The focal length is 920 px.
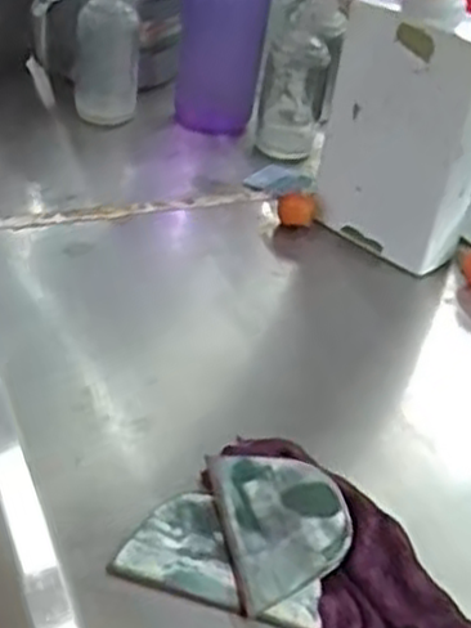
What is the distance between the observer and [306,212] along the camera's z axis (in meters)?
0.705

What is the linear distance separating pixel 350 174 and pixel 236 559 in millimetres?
337

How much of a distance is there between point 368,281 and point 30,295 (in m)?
0.251

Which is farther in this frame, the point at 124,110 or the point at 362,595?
the point at 124,110

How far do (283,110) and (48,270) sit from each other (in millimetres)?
284

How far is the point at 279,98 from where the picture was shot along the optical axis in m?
0.809

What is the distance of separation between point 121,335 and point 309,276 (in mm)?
150

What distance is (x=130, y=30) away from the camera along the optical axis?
0.763 metres

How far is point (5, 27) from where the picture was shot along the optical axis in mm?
856

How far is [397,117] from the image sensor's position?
638 millimetres

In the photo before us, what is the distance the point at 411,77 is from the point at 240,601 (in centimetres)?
36.6

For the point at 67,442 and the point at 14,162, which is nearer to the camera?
the point at 67,442

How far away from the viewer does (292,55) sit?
774mm

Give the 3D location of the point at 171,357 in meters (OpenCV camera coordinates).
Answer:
(-0.048, 0.032, 0.695)

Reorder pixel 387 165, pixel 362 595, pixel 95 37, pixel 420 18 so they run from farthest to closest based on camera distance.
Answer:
pixel 95 37, pixel 387 165, pixel 420 18, pixel 362 595

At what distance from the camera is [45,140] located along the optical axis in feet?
2.623

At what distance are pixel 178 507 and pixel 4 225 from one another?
0.959ft

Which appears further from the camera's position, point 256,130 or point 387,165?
point 256,130

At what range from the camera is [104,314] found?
0.678 metres

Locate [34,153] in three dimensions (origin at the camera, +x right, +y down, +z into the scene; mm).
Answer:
(-174, -139, 790)

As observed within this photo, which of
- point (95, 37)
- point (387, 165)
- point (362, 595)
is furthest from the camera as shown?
point (95, 37)

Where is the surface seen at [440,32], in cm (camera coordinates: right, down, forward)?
(13.1, -17.9, 59.3)

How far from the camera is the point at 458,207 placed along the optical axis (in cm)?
65.7
